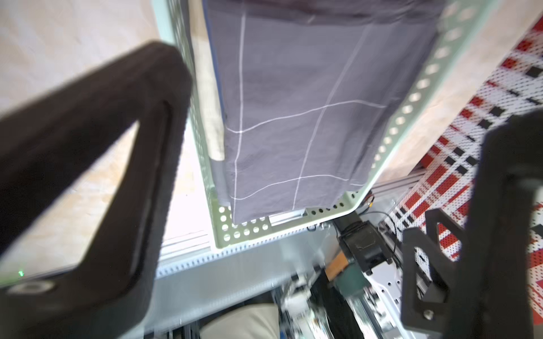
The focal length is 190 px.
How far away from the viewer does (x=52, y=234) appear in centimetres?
24.3

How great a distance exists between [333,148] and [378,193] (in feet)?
1.13

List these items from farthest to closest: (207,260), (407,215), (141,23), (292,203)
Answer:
(407,215)
(207,260)
(292,203)
(141,23)

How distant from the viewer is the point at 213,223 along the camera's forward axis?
9.27 inches

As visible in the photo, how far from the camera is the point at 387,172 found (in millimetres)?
509

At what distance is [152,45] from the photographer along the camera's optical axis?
0.07 meters

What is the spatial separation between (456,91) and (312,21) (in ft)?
1.63

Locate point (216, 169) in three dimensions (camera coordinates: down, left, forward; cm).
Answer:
(0.2, 5.6, 19.7)

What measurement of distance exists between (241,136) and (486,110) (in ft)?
2.04

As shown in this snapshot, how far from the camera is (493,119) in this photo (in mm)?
443

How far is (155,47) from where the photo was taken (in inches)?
2.86

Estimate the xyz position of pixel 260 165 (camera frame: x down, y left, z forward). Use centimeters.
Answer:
(-0.2, 1.0, 20.0)

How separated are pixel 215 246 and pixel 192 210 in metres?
0.11

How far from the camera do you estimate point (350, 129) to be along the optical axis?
0.670 feet

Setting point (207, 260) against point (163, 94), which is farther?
point (207, 260)

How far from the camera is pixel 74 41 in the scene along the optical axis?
0.531 feet

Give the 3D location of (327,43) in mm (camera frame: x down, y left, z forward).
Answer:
(-81, -41, 134)

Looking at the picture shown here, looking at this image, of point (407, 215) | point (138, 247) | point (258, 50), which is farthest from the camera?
point (407, 215)

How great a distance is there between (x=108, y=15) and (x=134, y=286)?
0.657 feet

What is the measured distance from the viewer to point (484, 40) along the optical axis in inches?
13.88

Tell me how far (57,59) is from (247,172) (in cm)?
18.8

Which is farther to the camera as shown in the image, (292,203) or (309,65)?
(292,203)

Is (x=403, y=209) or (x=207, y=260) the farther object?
(x=403, y=209)
